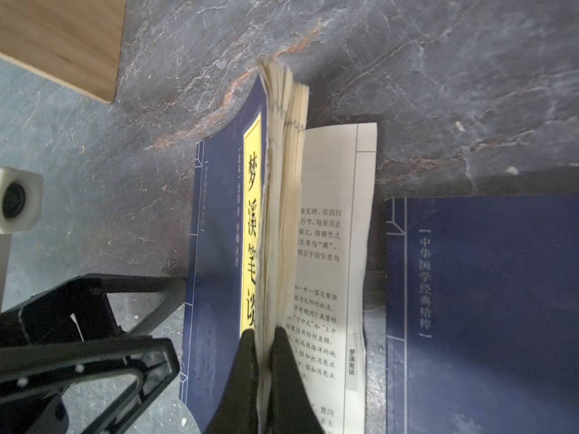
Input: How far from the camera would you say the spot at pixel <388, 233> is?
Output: roughly 13.4 centimeters
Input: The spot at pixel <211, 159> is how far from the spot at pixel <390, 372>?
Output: roughly 16.5 centimeters
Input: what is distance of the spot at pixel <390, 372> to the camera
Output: roughly 13.1 centimeters
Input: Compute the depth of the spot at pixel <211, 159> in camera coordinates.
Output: roughly 17.6 centimeters
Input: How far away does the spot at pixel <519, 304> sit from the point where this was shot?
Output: roughly 11.2 centimeters
